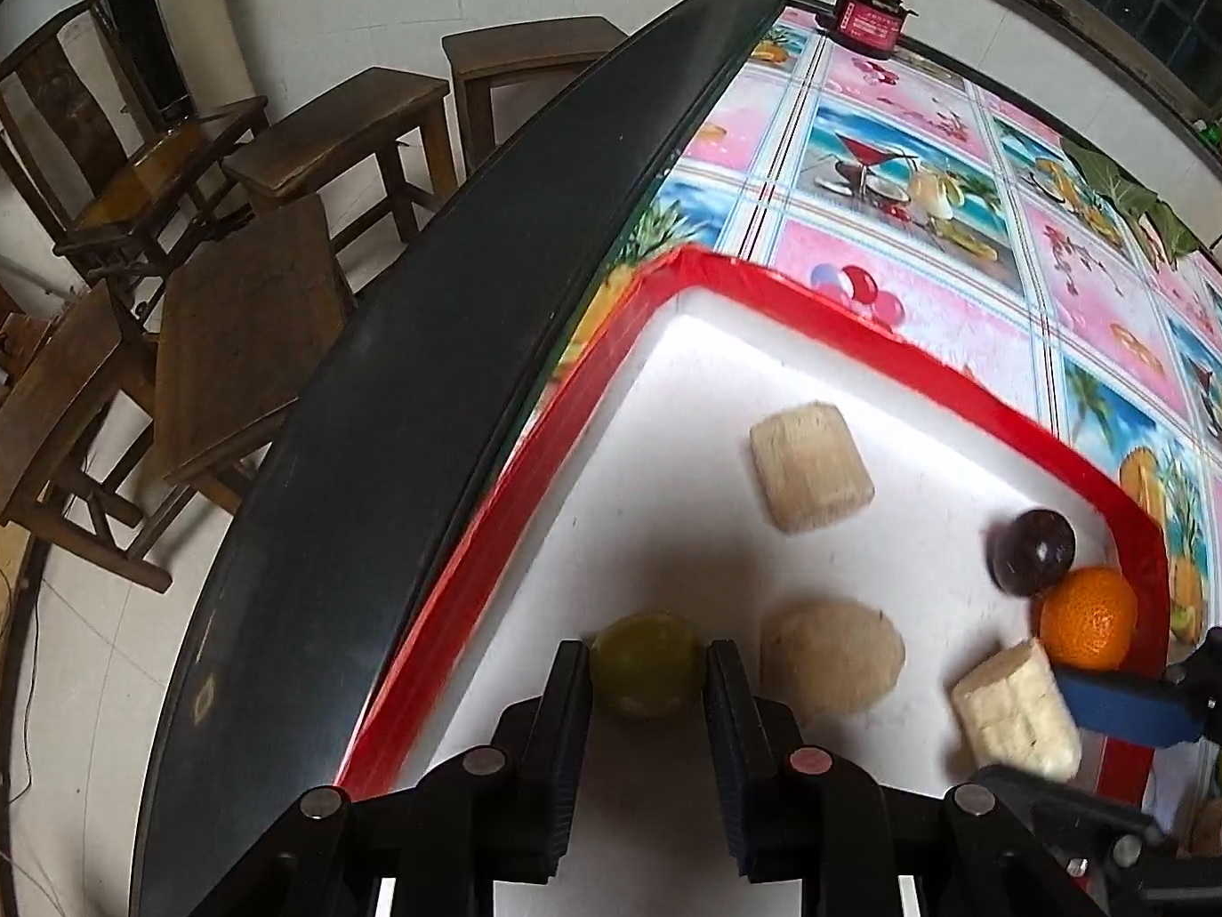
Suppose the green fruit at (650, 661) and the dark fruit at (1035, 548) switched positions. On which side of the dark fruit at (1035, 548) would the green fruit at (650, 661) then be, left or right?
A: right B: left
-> A
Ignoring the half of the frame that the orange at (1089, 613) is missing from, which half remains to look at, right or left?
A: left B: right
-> B
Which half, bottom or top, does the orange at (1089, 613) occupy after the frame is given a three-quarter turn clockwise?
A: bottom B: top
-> B
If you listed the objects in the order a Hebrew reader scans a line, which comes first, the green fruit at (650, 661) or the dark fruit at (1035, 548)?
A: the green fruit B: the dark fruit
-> B
